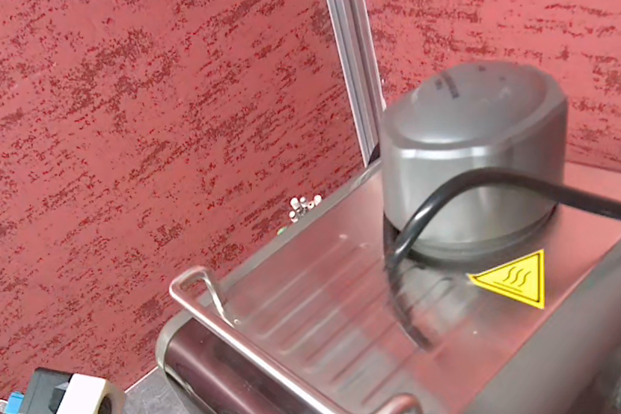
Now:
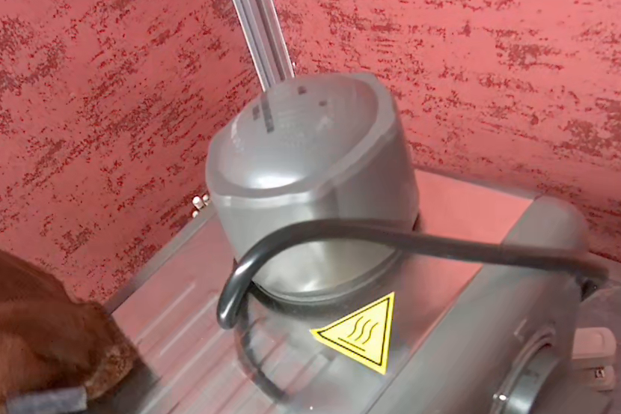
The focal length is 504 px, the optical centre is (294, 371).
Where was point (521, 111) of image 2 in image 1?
[614, 136]
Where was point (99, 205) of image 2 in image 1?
[192, 203]
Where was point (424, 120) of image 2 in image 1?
hidden
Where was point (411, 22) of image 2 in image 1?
[508, 46]
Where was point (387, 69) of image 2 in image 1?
hidden
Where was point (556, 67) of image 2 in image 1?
out of view
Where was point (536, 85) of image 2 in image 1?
out of view
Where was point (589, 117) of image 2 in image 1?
out of view
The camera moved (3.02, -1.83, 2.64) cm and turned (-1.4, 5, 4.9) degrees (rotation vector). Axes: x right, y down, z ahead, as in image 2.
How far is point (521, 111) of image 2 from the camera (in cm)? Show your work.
Match in image 1: (614, 136)
Lens distortion: small, but non-square pixels can throw off triangulation
Depth ≈ 47.2 cm
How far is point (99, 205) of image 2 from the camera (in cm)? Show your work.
Match in image 1: (192, 203)
Lens distortion: small, but non-square pixels can throw off triangulation
Depth ≈ 62.5 cm
